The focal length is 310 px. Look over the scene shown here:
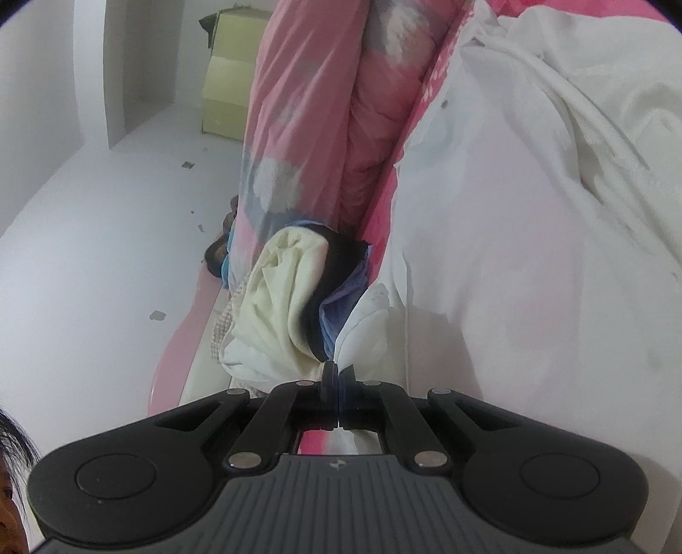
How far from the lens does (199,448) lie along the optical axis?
6.1 centimetres

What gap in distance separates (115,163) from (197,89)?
1.005 metres

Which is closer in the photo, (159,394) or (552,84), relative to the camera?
(552,84)

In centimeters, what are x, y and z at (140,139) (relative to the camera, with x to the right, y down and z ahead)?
(-161.2, -125.4, 200.3)

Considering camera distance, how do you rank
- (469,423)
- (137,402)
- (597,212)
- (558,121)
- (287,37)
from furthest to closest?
(137,402)
(287,37)
(558,121)
(597,212)
(469,423)

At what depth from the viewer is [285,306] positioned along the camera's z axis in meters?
0.576

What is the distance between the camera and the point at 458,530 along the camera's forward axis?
0.040 meters

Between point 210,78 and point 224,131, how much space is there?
46.4cm

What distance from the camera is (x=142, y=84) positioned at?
210.0 centimetres

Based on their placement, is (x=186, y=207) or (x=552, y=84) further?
(x=186, y=207)

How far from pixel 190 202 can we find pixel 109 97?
1151 millimetres

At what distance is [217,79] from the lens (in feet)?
5.871

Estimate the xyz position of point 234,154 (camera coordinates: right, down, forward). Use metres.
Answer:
(-0.792, -1.054, 2.170)

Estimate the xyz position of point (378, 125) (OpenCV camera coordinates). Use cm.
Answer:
(8.1, -34.6, 58.8)

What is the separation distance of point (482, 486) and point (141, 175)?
2444 mm

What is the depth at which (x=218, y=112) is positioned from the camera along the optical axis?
2.005 meters

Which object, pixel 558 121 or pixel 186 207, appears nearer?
pixel 558 121

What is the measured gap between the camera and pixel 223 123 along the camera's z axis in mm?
2086

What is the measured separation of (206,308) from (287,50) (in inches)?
49.51

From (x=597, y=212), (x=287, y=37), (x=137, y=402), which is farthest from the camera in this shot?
(x=137, y=402)

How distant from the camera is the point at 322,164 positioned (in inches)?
24.24

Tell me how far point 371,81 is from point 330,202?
0.277 m

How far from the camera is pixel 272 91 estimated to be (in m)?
0.523
